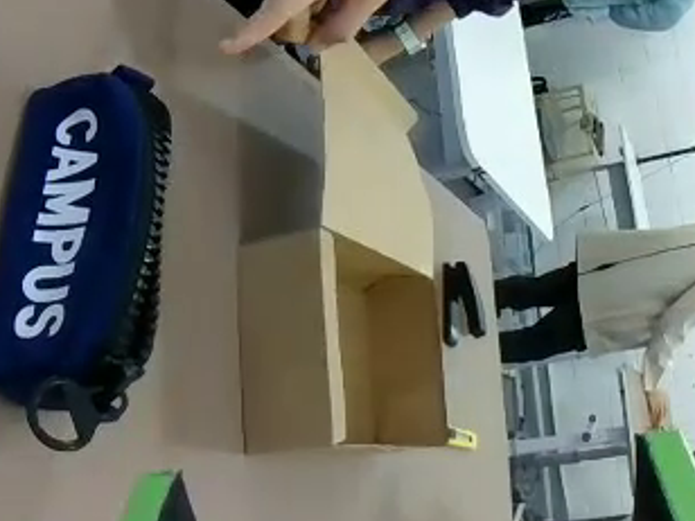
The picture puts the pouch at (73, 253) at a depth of 450mm.
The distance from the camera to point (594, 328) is 2557mm.
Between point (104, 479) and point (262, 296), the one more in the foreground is point (104, 479).
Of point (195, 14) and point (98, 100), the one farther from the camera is point (195, 14).
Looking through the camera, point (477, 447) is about 1147mm away.
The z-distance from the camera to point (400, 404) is 862mm.
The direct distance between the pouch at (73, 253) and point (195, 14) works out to 336mm.
